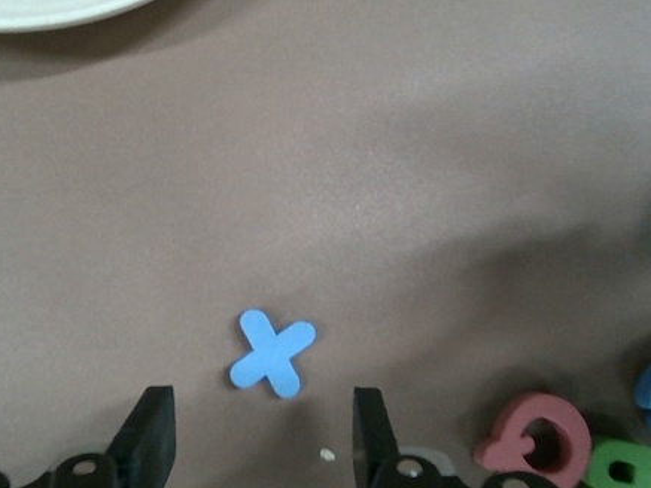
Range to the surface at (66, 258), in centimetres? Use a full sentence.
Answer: Along the camera's viewing axis, the surface at (66, 258) is 17.7cm out.
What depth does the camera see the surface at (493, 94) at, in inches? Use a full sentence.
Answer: From where the picture was taken, the surface at (493, 94) is about 8.3in away.
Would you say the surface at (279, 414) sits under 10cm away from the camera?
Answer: no
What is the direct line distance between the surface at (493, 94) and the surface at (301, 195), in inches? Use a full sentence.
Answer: The actual distance between the surface at (493, 94) and the surface at (301, 195) is close to 3.2in.
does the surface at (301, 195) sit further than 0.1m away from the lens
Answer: yes
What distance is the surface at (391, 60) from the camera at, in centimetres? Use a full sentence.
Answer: From the lens, the surface at (391, 60) is about 20.5cm away.
